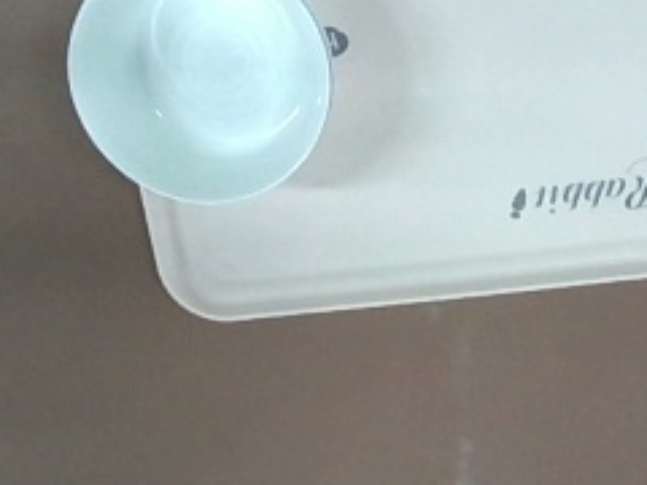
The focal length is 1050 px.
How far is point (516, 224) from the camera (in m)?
0.558
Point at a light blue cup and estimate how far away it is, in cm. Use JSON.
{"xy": [198, 49], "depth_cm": 51.2}
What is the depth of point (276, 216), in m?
0.558
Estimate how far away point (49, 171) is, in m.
0.551
